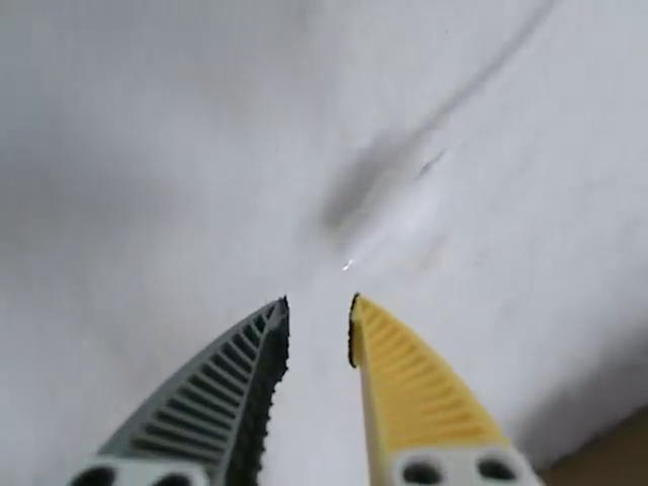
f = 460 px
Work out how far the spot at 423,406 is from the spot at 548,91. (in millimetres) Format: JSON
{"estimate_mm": 147}

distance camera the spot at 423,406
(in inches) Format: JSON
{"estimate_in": 3.6}

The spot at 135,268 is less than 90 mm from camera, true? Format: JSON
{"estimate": false}

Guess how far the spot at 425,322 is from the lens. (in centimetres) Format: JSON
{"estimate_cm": 19.9}

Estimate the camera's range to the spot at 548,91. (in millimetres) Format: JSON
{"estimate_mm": 183}

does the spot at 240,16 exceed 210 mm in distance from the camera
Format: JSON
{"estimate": false}

